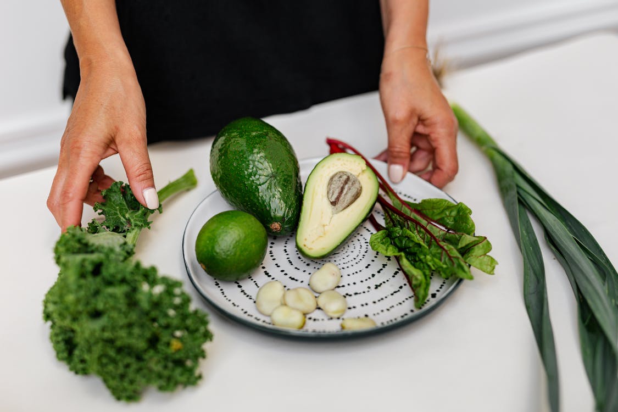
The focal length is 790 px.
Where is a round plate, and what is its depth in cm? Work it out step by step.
Location: (293, 271)
Opposite edges: (187, 271), (459, 278)
Apparent span = sqrt((459 - 187)^2 + (278 - 271)^2) = 272 px
Physical span ≈ 23.3 cm
Depth = focal length * physical span / apparent span = 790 * 23.3 / 272 = 67.7 cm
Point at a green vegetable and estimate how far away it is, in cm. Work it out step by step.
Location: (123, 304)
Opposite edges: (103, 193), (143, 389)
Apparent span = sqrt((143 - 103)^2 + (389 - 193)^2) = 200 px
Physical span ≈ 14.5 cm
Depth = focal length * physical span / apparent span = 790 * 14.5 / 200 = 57.3 cm
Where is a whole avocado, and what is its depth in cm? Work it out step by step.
Location: (258, 173)
Opposite edges: (230, 123), (293, 231)
Apparent span = sqrt((293 - 230)^2 + (231 - 123)^2) = 125 px
Physical span ≈ 11.1 cm
Depth = focal length * physical span / apparent span = 790 * 11.1 / 125 = 70.2 cm
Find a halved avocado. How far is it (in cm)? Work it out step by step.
Location: (334, 204)
Opposite edges: (308, 257), (359, 155)
Apparent span = sqrt((359 - 308)^2 + (257 - 155)^2) = 114 px
Physical span ≈ 10.2 cm
Depth = focal length * physical span / apparent span = 790 * 10.2 / 114 = 70.7 cm
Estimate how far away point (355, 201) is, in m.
0.717
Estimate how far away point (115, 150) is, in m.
0.734
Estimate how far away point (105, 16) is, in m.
0.757
